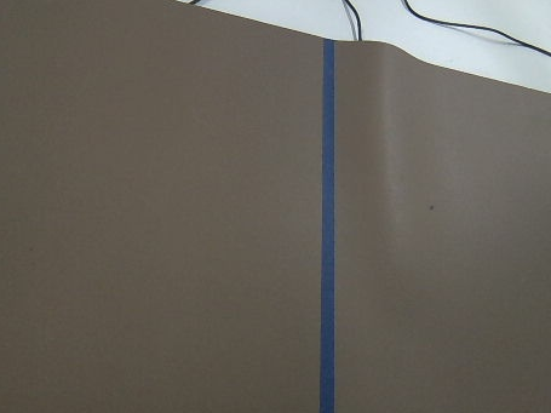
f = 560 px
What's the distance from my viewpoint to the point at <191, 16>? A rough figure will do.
It's roughly 47 centimetres from the lens.
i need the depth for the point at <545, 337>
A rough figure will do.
I'd estimate 44 centimetres.
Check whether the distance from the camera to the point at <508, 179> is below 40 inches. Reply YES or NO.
YES
